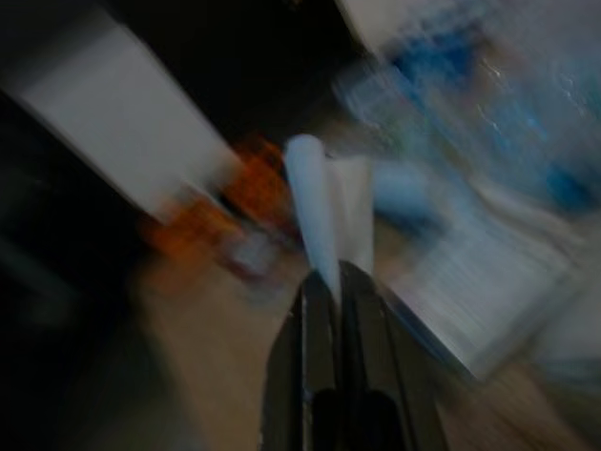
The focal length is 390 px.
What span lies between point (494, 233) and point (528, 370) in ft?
0.26

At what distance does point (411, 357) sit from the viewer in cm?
7.2

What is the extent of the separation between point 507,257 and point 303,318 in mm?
183

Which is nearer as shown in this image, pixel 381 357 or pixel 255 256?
pixel 381 357

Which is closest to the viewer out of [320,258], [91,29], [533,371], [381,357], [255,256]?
[381,357]

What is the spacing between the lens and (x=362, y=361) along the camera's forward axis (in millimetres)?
70

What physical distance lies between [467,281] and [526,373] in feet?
0.18

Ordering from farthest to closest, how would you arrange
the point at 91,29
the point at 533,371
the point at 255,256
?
the point at 91,29 > the point at 255,256 > the point at 533,371

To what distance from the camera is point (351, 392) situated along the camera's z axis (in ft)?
0.24

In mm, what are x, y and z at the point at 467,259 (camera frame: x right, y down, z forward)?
(101, 21, 233)

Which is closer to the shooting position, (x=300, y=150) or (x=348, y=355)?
(x=348, y=355)

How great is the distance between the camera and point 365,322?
0.08 metres

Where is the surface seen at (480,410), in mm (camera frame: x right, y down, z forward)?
(91, 94, 196)

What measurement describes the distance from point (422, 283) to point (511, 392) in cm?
7.3

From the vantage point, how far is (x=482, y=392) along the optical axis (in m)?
0.20

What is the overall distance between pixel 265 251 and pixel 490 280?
0.811 feet

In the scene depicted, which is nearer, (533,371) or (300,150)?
(300,150)

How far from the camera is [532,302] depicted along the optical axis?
19.9 centimetres

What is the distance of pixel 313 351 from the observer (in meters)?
0.07

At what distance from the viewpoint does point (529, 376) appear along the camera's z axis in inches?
7.63

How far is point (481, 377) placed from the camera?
20.5cm

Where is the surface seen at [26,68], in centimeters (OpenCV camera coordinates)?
(-59.6, -34.2, 83.7)

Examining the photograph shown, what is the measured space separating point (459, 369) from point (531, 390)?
1.34 inches
